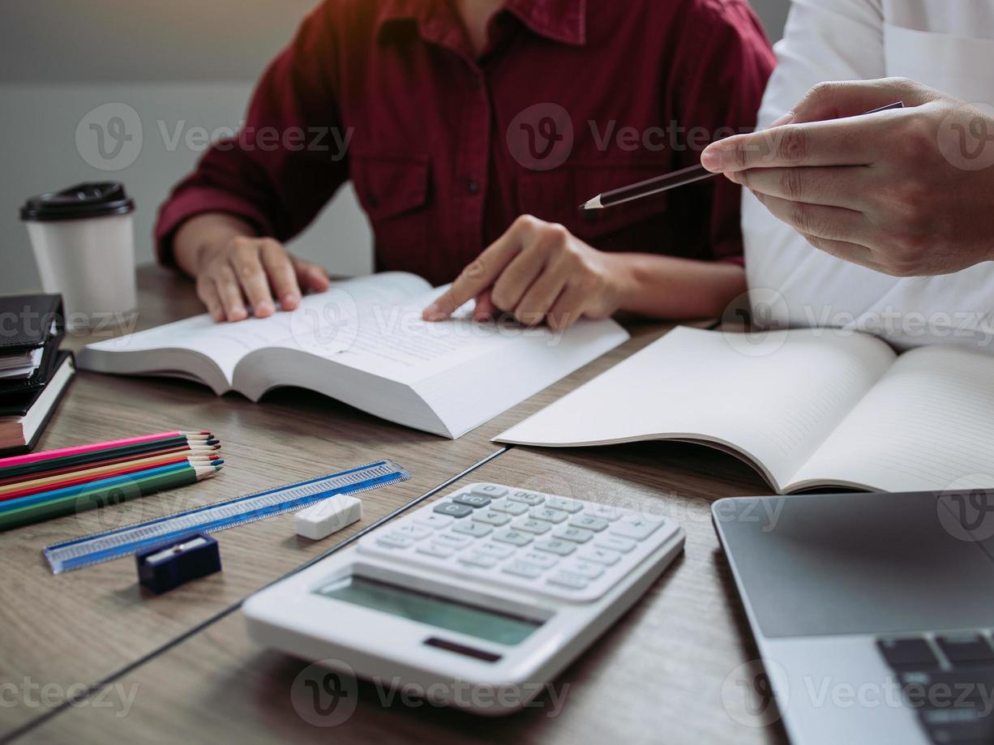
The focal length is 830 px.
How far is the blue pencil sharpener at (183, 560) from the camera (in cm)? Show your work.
Opposite edges: (137, 578), (219, 547)
True size ≈ 4.6 cm
Size in pixels = √((219 - 137)² + (578 - 547)²) = 88 px
Distance = focal length · true size / size in pixels = 830 · 4.6 / 88 = 43.4 cm
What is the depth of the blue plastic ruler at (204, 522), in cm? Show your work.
Opposite edges: (45, 562), (400, 467)
True size ≈ 22.5 cm
Size in pixels = √((400 - 45)² + (562 - 467)²) = 367 px
Distance = focal length · true size / size in pixels = 830 · 22.5 / 367 = 50.9 cm
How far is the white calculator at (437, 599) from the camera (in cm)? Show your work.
Opposite edges: (244, 618), (685, 536)
True size ≈ 21.1 cm
Size in pixels = √((685 - 244)² + (618 - 536)²) = 449 px
Distance = focal length · true size / size in pixels = 830 · 21.1 / 449 = 39.0 cm
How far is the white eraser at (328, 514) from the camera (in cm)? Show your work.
Opposite edges: (295, 532), (361, 501)
True size ≈ 4.3 cm
Size in pixels = √((361 - 295)² + (532 - 501)²) = 73 px
Distance = focal length · true size / size in pixels = 830 · 4.3 / 73 = 48.9 cm
